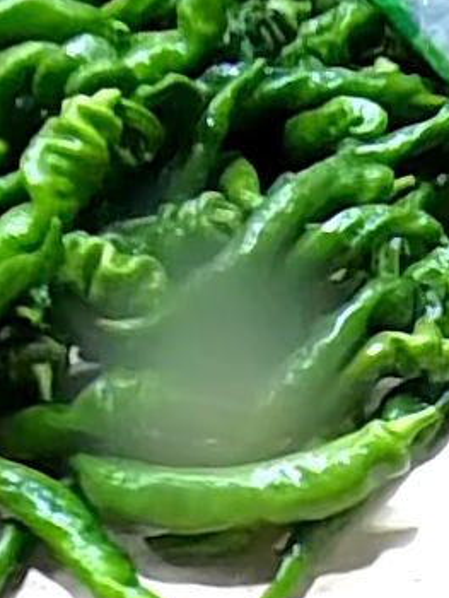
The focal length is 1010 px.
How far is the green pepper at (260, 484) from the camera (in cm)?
53.6
